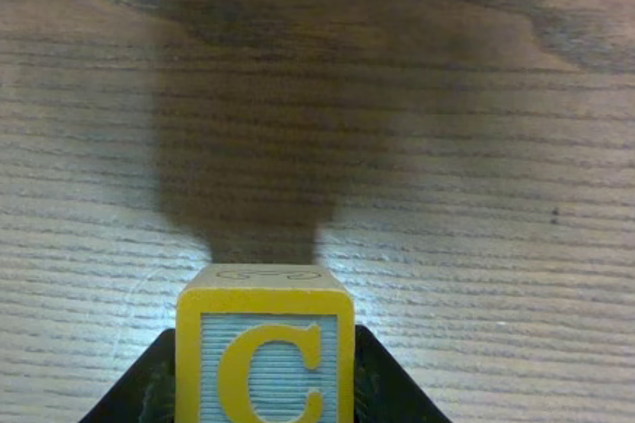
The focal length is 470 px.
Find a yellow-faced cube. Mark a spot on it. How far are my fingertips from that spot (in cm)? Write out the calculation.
Where the fingertips would meet: at (251, 357), depth: about 9.5 cm
Yellow-faced cube: at (267, 315), depth: about 7.7 cm
Ahead = object depth - fingertip depth = 7.7 - 9.5 = -1.8 cm
Right of the fingertips: about 0.3 cm
Down from the fingertips: about -1.3 cm
Distance = sqrt(ahead^2 + right^2 + down^2) = sqrt((-1.8)^2 + 0.3^2 + (-1.3)^2) = 2.2 cm
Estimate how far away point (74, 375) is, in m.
0.131
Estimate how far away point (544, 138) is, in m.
0.115
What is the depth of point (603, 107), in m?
0.113
